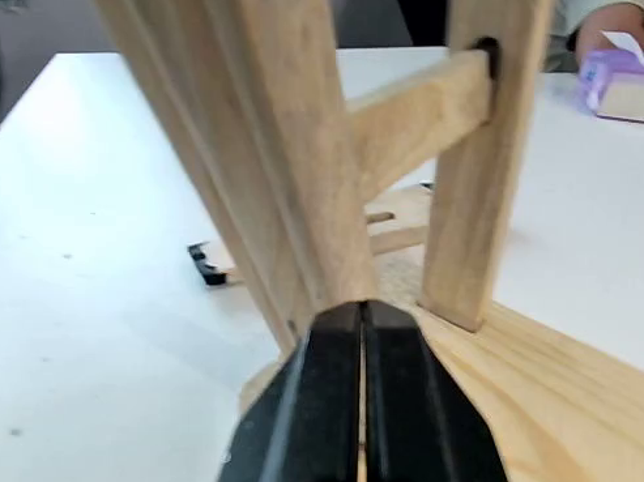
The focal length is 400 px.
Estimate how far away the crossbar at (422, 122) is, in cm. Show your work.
Physical size ≈ 2.7 cm
Edge pixels: (403, 79), (437, 154)
Size in pixels = √((437 - 403)² + (154 - 79)²) = 82 px
Distance = focal length × physical size / size in pixels = 400 × 2.7 / 82 = 13.2 cm
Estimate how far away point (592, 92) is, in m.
0.563
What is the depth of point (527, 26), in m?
0.138
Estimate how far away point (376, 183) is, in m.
0.120
